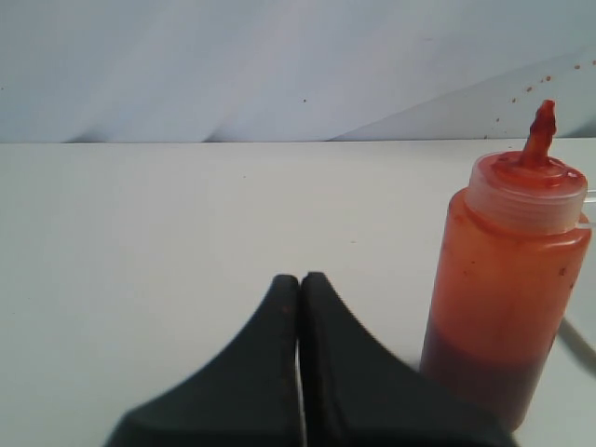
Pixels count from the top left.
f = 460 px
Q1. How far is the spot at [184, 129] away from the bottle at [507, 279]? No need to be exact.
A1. 22 in

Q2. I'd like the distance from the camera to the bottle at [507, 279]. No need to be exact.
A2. 9 in

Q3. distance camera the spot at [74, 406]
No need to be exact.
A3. 12 in

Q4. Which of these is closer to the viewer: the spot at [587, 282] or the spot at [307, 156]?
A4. the spot at [587, 282]

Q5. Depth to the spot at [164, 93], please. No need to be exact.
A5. 26 in

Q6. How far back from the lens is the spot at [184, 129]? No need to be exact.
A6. 27 in

